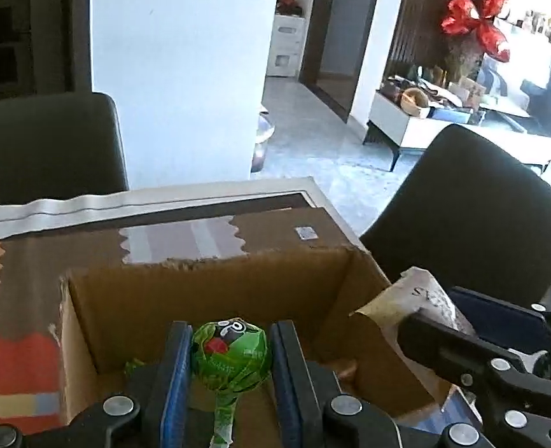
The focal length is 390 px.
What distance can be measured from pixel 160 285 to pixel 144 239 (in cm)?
24.6

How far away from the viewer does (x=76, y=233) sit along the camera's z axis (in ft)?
1.576

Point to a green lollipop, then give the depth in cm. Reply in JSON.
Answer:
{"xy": [228, 355], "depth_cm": 10.7}

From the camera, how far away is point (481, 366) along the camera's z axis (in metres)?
0.117

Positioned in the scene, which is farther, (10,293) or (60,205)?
(60,205)

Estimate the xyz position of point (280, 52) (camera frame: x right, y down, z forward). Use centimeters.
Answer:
(7.3, -156.3, 334.0)

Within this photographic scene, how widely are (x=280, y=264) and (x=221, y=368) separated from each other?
0.625ft

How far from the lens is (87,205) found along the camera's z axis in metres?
0.526

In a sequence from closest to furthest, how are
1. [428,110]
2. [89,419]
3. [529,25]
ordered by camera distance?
[89,419] < [428,110] < [529,25]

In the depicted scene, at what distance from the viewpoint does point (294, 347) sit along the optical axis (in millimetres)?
104

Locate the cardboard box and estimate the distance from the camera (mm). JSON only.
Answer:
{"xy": [210, 284], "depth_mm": 285}

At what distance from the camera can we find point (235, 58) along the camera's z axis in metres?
1.252

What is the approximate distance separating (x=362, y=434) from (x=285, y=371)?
30 millimetres

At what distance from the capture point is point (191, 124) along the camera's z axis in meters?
1.352

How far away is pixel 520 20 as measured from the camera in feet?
7.481

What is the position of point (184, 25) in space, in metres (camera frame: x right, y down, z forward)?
(-0.275, -0.637, 1.110)

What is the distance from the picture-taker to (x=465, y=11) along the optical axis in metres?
2.011

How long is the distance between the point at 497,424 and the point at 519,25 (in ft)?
10.775

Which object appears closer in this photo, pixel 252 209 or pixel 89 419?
pixel 89 419
